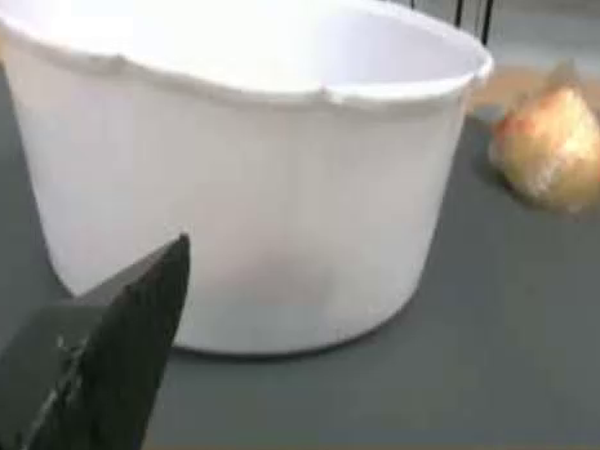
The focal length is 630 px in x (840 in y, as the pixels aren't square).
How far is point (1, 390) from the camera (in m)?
0.084
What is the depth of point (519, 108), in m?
0.457
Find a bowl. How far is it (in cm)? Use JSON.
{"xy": [238, 145], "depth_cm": 23.1}
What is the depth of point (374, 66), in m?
0.376
